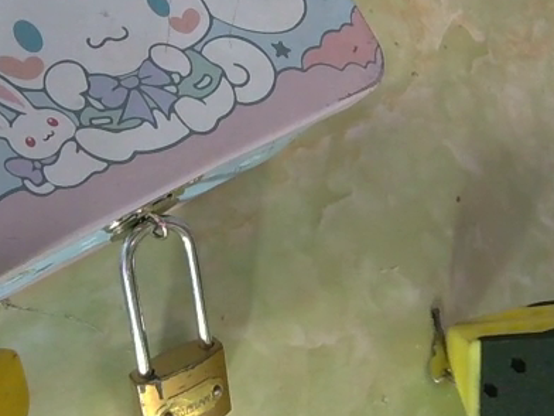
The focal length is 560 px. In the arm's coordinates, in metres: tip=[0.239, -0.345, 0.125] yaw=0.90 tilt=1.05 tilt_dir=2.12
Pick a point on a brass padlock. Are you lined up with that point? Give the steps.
Brass padlock: at (183, 396)
Where the gripper would land, going straight down: (148, 379)
Gap right in the image ≈ 0.012 m
Gap up in the image ≈ -0.004 m
Image right, in the arm's axes = (cos(yaw), sin(yaw)) = (cos(0.90), sin(0.90)) = (0.622, 0.783)
Image up, in the arm's axes = (-sin(yaw), cos(yaw)) = (-0.783, 0.622)
Move = gap right * image right + gap up * image up = 0.012 * (0.622, 0.783) + (-0.004) * (-0.783, 0.622) = (0.011, 0.007) m
New position = tip + move = (0.239, -0.345) + (0.011, 0.007) = (0.250, -0.338) m
Length of the move = sqrt(0.011^2 + 0.007^2) = 0.013 m
Lined up (within 0.02 m)? 0.013 < 0.02, so yes
